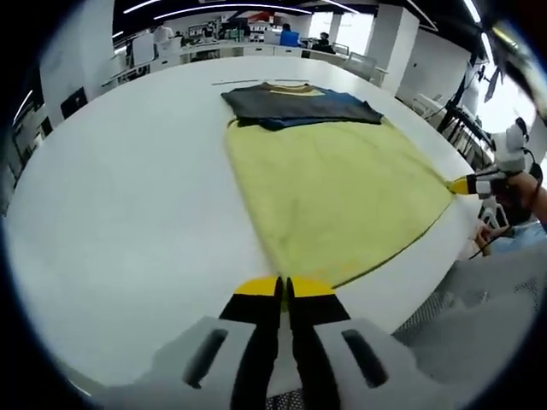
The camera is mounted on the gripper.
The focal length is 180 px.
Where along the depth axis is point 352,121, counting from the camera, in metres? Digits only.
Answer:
0.304
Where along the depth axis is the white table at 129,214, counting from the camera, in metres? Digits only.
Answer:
0.140
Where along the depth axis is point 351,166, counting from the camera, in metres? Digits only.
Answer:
0.212
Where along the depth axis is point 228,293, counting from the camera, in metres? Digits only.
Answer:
0.115
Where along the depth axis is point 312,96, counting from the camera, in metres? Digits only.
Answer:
0.360
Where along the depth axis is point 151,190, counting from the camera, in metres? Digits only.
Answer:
0.164
